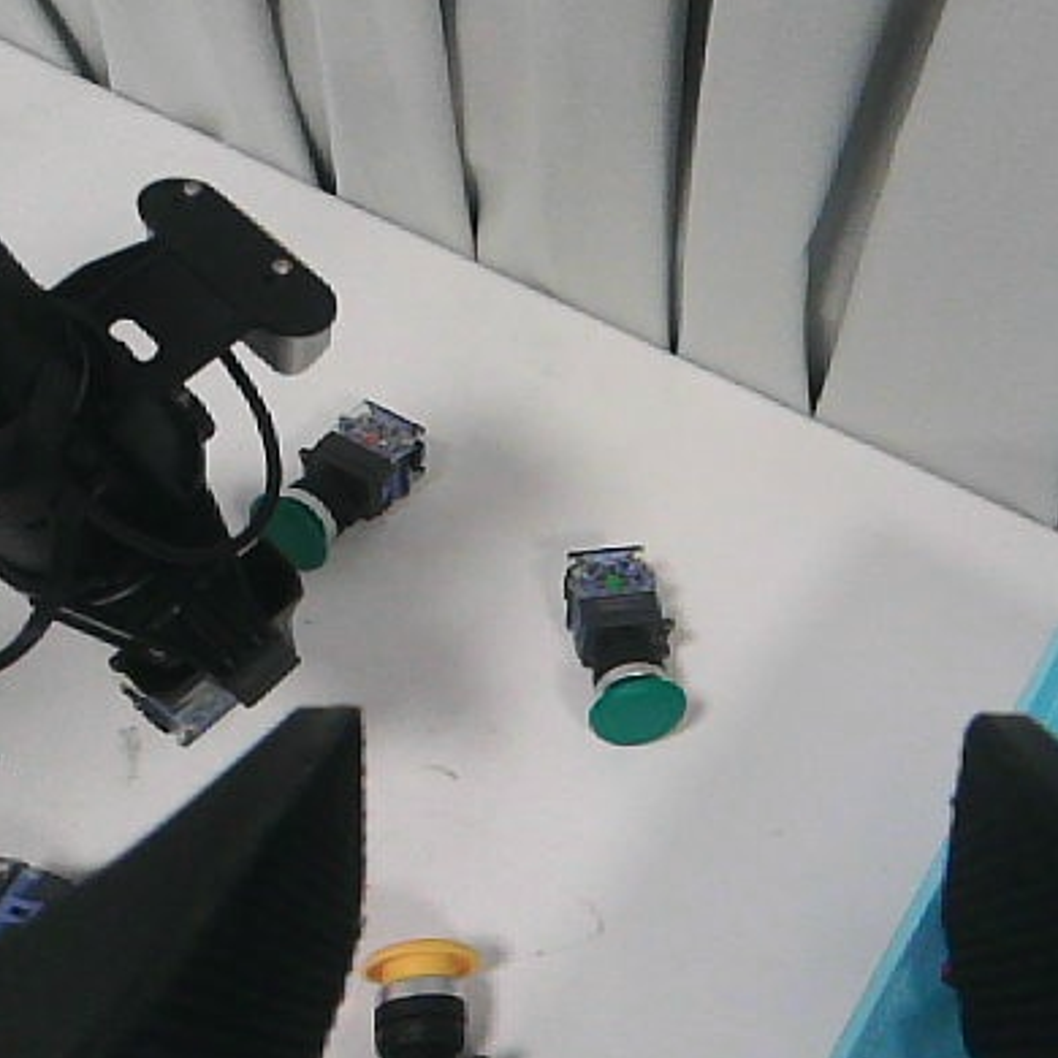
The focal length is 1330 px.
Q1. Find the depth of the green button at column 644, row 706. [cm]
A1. 50.9 centimetres

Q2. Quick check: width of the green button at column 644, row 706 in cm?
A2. 3.7 centimetres

